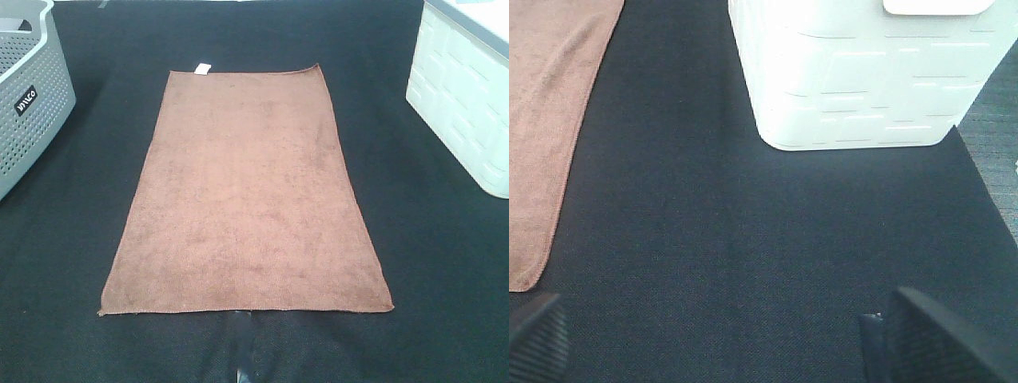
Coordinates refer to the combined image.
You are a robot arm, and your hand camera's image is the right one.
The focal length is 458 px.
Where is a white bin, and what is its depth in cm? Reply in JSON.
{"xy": [862, 83], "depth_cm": 40.9}
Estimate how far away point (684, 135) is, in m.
0.489
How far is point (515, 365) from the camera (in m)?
0.093
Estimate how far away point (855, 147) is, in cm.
48.7
